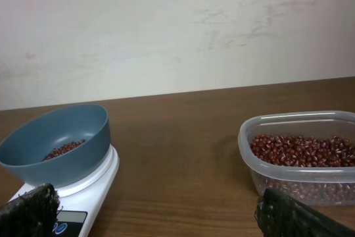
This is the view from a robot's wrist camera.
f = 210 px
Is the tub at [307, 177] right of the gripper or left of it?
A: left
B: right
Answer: B
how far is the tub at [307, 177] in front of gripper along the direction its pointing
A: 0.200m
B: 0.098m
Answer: B
